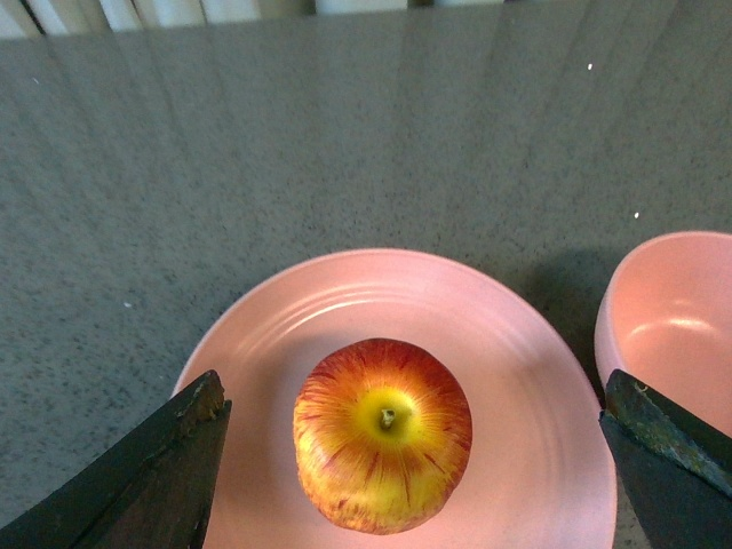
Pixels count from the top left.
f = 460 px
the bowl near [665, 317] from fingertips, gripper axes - Right by 0.165 metres, then down by 0.080 metres, then forward by 0.140 metres
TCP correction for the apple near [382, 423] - Left by 0.003 metres, then down by 0.056 metres
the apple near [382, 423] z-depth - 0.163 metres
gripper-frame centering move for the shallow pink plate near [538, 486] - Right by 0.070 metres, then down by 0.116 metres
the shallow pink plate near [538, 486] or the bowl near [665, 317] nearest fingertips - The shallow pink plate
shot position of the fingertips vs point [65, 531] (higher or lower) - Higher
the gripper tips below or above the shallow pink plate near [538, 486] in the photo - Above
